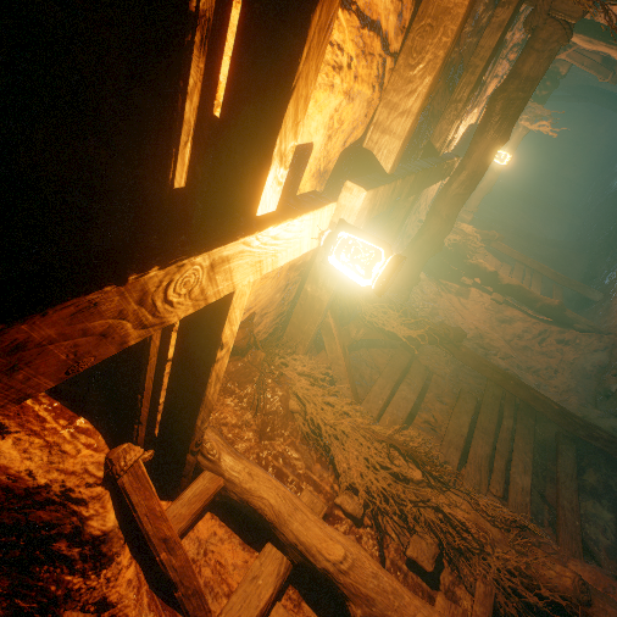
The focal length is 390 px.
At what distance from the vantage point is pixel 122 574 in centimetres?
206

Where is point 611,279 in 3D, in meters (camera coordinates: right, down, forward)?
(7.50, -0.69, 10.14)

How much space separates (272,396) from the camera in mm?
3712

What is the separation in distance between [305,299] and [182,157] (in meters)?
2.49

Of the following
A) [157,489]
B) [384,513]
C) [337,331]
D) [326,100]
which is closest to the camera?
[326,100]

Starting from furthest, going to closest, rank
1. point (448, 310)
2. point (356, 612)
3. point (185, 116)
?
point (448, 310)
point (356, 612)
point (185, 116)

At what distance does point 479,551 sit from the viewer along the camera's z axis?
3290mm

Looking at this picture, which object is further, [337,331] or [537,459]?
[537,459]

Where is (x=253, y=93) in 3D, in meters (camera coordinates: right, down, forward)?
(-0.20, -0.76, 1.40)

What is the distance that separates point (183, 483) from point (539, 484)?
4617 mm

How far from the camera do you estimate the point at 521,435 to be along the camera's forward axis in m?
5.04

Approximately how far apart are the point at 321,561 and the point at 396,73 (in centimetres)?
338

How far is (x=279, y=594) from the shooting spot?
9.29 ft

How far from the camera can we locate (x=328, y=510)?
3394mm

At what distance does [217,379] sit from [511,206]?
1857 centimetres

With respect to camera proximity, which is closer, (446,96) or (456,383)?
(446,96)

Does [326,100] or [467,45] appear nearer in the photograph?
[326,100]

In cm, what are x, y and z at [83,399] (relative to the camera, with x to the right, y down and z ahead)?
(-111, 45, 186)

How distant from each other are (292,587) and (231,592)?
473 millimetres

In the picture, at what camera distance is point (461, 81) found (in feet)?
13.6

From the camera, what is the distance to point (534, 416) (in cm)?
548

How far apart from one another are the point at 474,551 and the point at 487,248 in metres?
9.85

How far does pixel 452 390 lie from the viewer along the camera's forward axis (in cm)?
565
